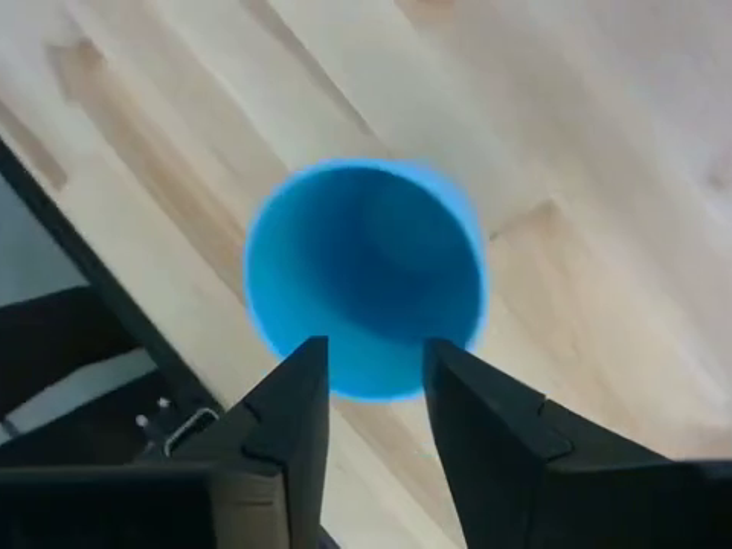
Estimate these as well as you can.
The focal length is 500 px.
[request] Going by depth from the camera, is the surface at 456,401 the nearer one relative to the surface at 159,249? True or false?
[reply] True
[request] Going by depth from the camera, is the surface at 520,49 the nearer one relative to the surface at 432,441? True or false?
[reply] True
[request] Going by depth from the camera, is the surface at 368,410 the nearer one relative to the surface at 391,287? True or false?
[reply] False
[request] how far apart the surface at 391,287 and the surface at 456,401
In cm, please.
[reply] 15.1
[request] How far does the camera sit from the surface at 127,197? In cm, please.
[reply] 28.9
